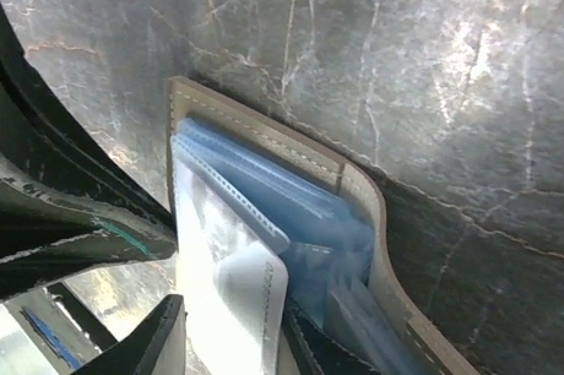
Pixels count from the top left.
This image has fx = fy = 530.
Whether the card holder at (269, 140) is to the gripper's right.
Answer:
yes
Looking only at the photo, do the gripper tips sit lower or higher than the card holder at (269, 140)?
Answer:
lower
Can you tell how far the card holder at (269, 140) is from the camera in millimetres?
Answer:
130 mm
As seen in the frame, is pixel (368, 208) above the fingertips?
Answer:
yes
